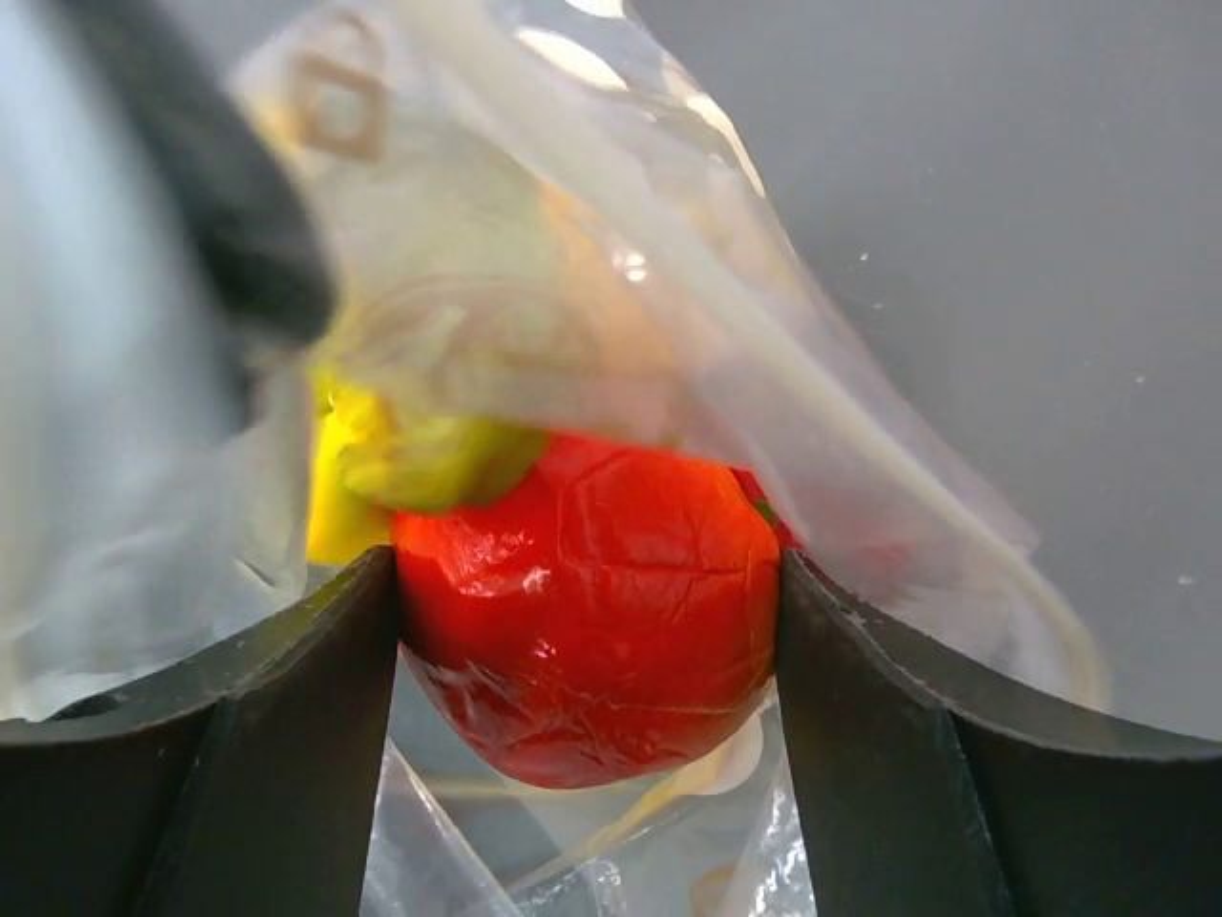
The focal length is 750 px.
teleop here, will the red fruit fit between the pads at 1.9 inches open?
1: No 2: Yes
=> 1: No
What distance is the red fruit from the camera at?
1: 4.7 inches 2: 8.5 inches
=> 1: 4.7 inches
